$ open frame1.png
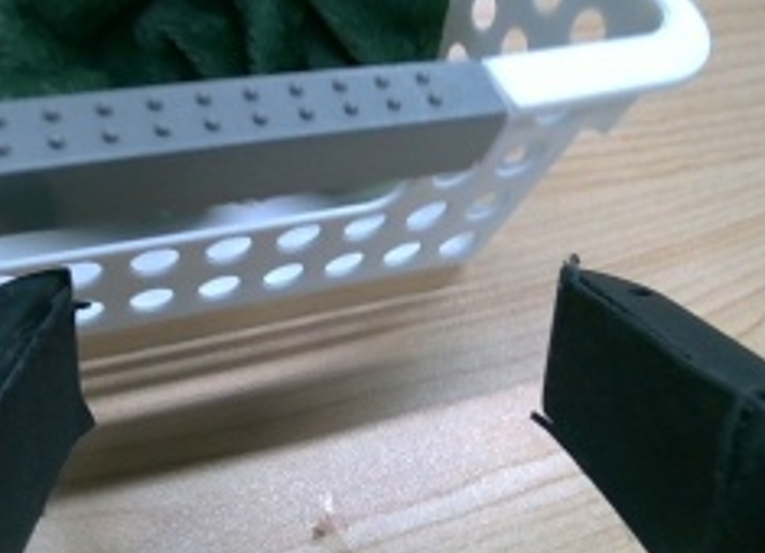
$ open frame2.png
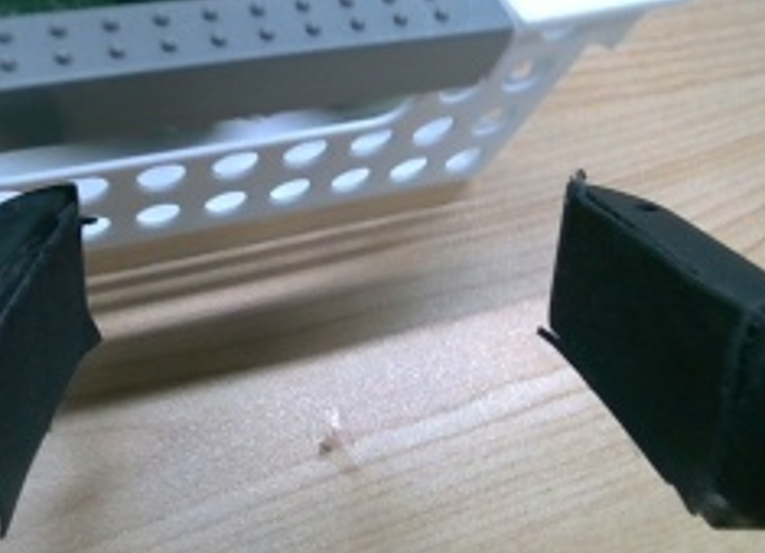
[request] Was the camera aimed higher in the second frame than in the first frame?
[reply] no
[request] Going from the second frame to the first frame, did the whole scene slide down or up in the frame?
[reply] down
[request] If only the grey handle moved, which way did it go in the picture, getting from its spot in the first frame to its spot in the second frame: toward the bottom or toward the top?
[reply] toward the top
